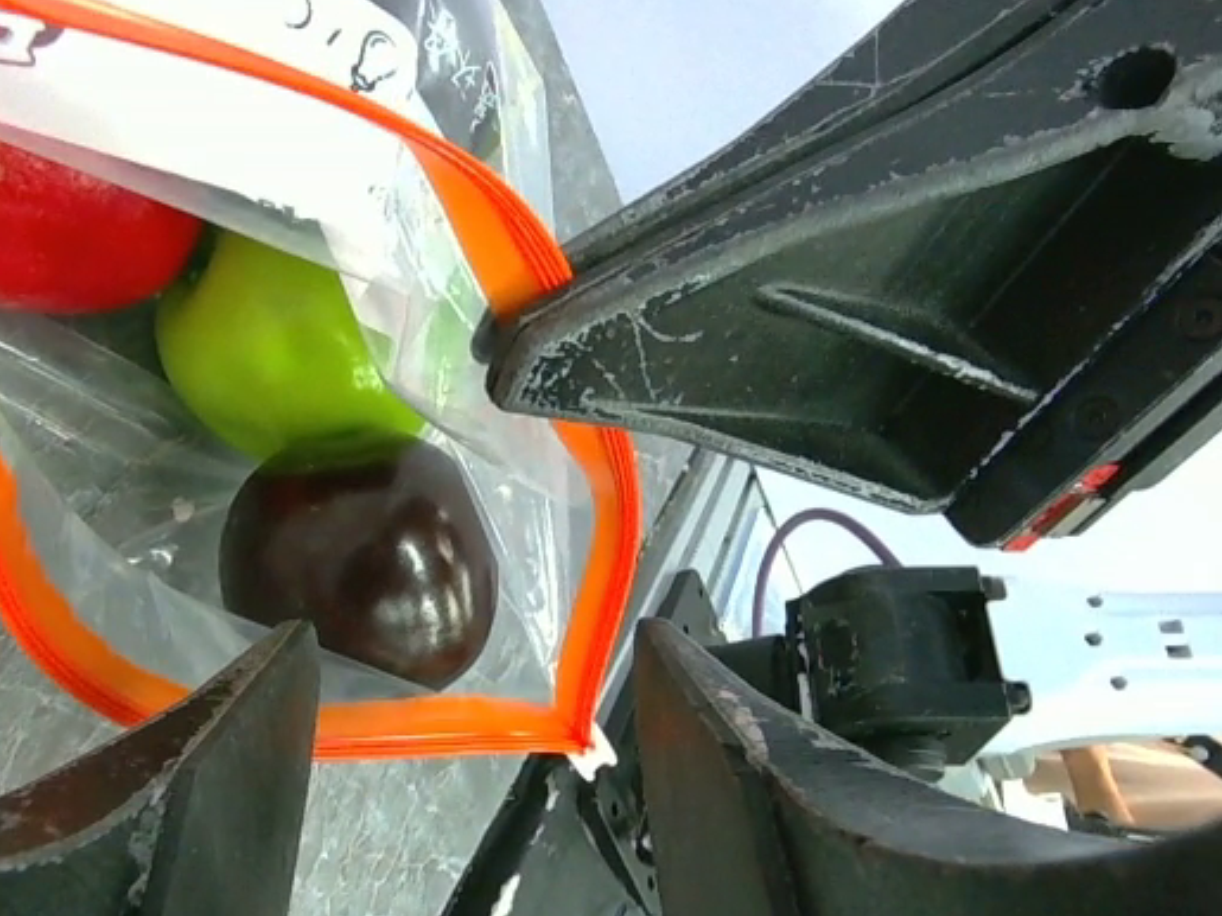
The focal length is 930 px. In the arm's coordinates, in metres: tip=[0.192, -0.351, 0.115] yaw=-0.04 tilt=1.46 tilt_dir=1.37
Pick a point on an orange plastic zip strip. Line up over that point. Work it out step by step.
Orange plastic zip strip: at (516, 259)
Spot straight below the gripper: (79, 744)
Offset right in the picture ≈ -0.040 m (as if seen from straight overhead; perspective puts the point's pixel right of the landing spot)
Offset up in the picture ≈ 0.029 m
Picture right, in the arm's axes = (cos(yaw), sin(yaw)) = (cos(-0.04), sin(-0.04)) = (0.999, -0.040)
Picture up, in the arm's axes = (-sin(yaw), cos(yaw)) = (0.040, 0.999)
Move = offset right · picture right + offset up · picture up = -0.040 · (0.999, -0.040) + 0.029 · (0.040, 0.999) = (-0.039, 0.031) m
Target = tip + move = (0.192, -0.351) + (-0.039, 0.031) = (0.153, -0.320) m
Distance to move = √((-0.039)² + 0.031²) = 0.050 m
Lined up already (within 0.02 m)? 0.050 ≥ 0.02, so no
